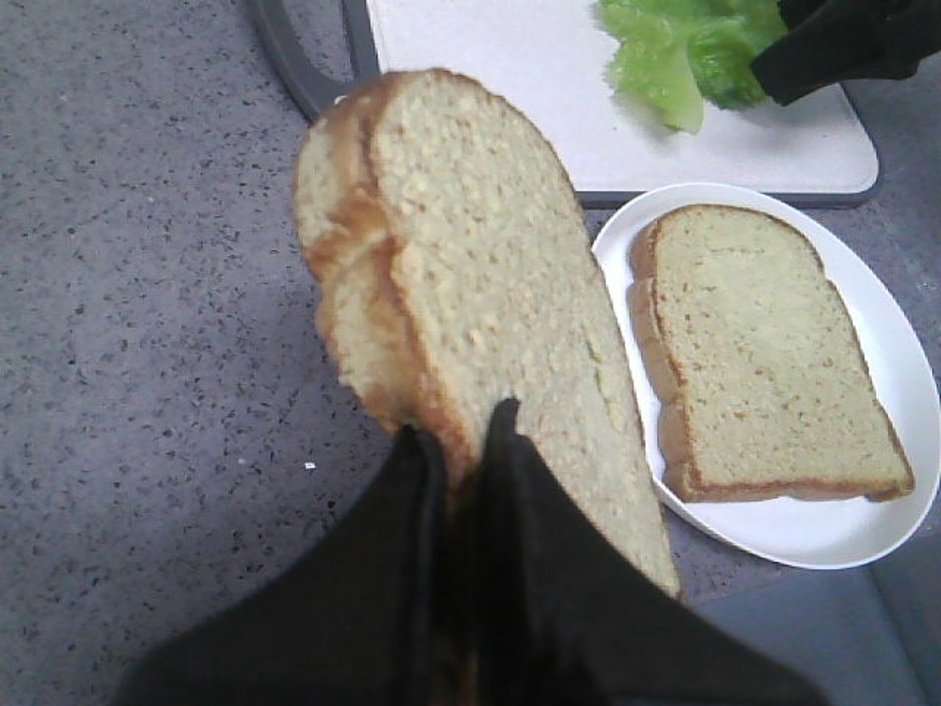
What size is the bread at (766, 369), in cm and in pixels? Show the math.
True size ≈ 14.0 cm
Edge pixels: (733, 208), (792, 496)
Size in the image = √((792 - 733)² + (496 - 208)²) = 294 px
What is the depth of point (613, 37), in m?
0.419
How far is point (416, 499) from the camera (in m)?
0.093
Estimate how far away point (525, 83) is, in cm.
37.7
